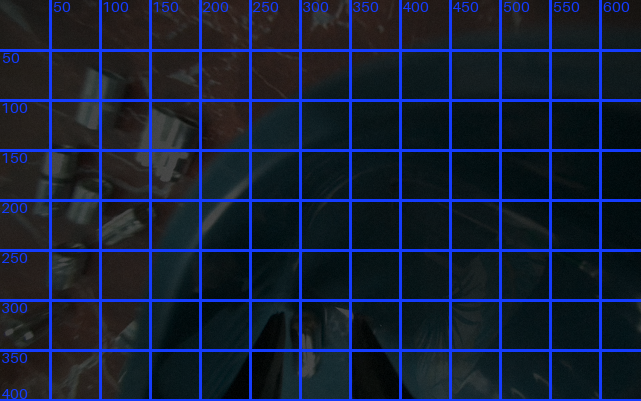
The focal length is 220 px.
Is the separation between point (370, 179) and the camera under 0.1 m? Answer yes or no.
Yes.

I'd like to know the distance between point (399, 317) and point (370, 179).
0.056 m.

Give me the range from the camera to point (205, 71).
0.095 m.

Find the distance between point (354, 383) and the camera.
0.081 m.

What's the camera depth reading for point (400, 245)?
0.088 m.

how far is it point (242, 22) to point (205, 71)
0.024 m.

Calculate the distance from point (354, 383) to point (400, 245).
0.049 m.

